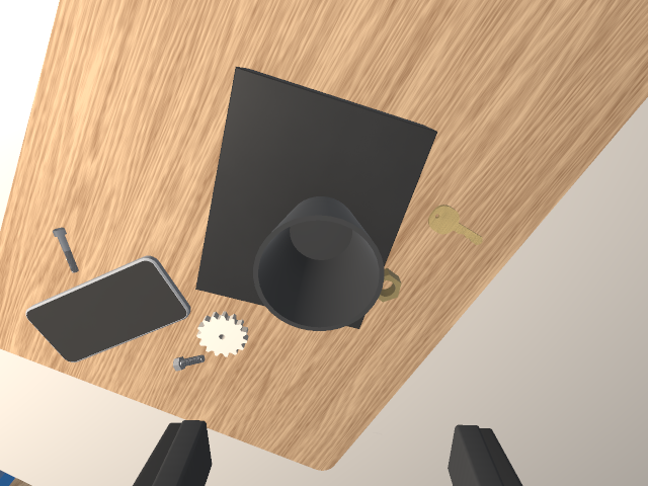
Q1. Checking: how far is the key @ (451, 223) from my camera right now, in cm?
A1. about 33.2 centimetres

Q2. which one closer to camera, the gear @ (223, 333) or the cup @ (319, 267)?
A2. the cup

Q3. How far is the box @ (299, 164) from where the picture was taken, in cm?
A3. about 27.1 centimetres

Q4. Would you say the bolt @ (183, 362) or the spot at pixel (573, 184) is farther from the camera?
A4. the bolt @ (183, 362)

Q5. the nut @ (392, 289) or the spot at pixel (339, 317) nearer to camera
A5. the spot at pixel (339, 317)

Q6. The spot at pixel (397, 477) or the phone @ (109, 310): which one is nearer the camera?
A6. the phone @ (109, 310)

